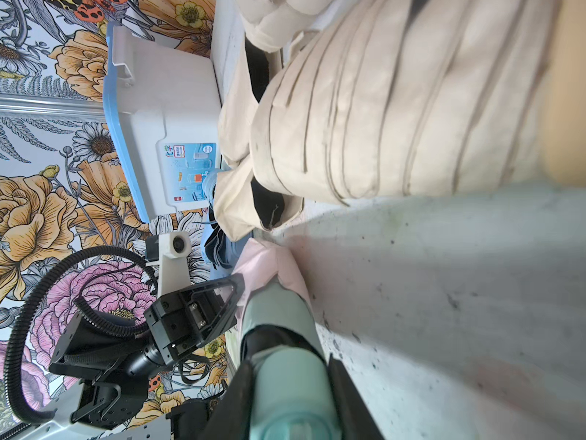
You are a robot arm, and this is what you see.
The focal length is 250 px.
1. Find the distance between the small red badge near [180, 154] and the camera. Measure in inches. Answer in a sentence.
I'd say 19.3 inches.
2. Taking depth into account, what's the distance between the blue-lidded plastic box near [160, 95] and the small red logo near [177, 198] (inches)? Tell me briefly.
About 9.1 inches.
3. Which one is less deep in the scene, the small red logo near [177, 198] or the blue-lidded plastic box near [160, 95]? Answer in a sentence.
The blue-lidded plastic box sits closer.
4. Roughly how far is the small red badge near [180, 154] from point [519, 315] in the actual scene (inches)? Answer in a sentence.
My estimate is 20.8 inches.
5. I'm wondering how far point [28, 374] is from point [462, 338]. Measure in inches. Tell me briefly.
38.7 inches or so.
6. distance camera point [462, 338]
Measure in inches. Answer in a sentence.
Its depth is about 3.6 inches.
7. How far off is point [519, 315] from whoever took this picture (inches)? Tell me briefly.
Somewhere near 2.9 inches.
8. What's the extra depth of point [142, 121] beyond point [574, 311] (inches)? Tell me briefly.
13.6 inches behind.
